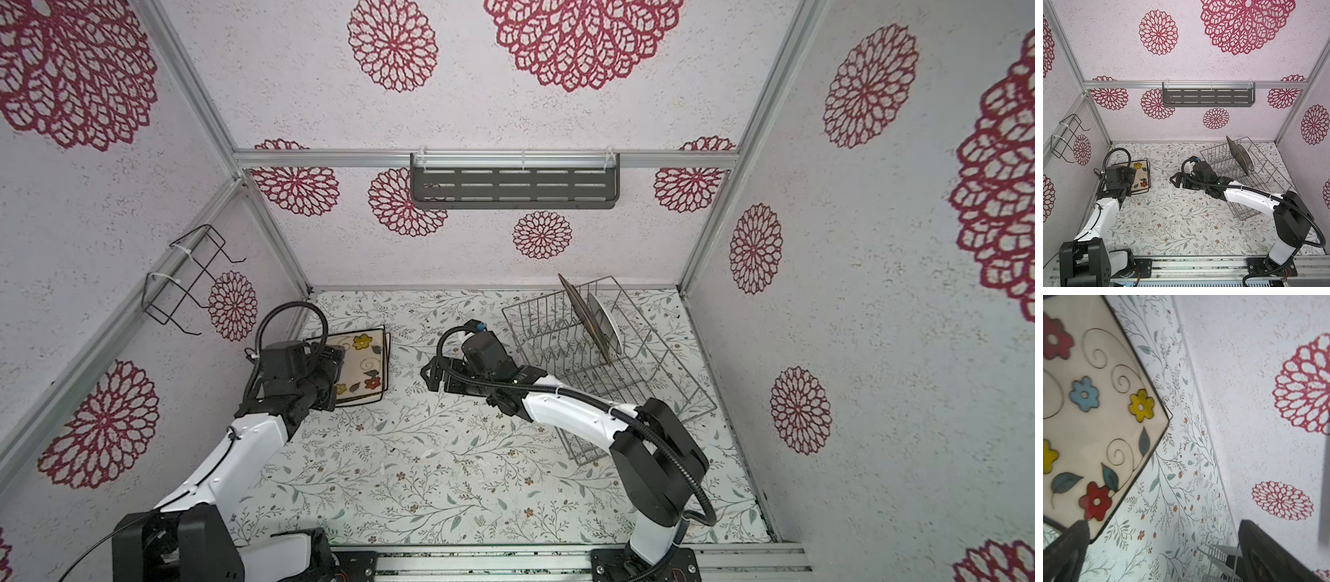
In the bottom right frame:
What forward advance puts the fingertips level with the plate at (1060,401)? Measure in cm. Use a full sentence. The forward distance from the fingertips along the approach axis to the plate at (1060,401) is 10.9 cm.
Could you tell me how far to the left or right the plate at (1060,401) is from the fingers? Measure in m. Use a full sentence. The left-right offset of the plate at (1060,401) with respect to the end effector is 0.109 m left.
